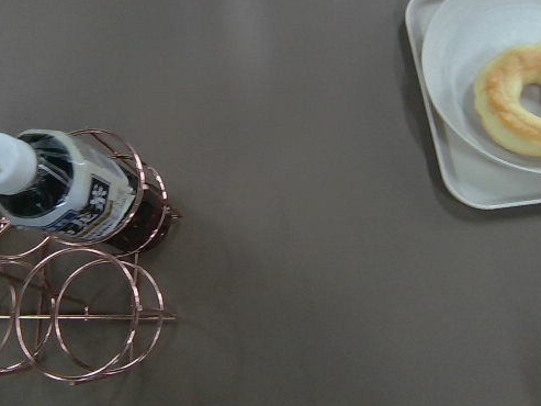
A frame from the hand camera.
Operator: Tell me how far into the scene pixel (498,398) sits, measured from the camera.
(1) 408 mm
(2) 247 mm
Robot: 1
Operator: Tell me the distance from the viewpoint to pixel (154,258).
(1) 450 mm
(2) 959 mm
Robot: 1
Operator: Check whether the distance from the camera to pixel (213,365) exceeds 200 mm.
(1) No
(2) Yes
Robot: 2
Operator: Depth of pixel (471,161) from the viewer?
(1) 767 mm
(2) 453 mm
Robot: 2
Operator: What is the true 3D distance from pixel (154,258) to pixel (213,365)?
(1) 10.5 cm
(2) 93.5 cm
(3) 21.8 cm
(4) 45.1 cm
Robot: 1
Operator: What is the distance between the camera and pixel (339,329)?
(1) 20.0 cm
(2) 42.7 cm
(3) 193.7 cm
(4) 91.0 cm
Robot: 2
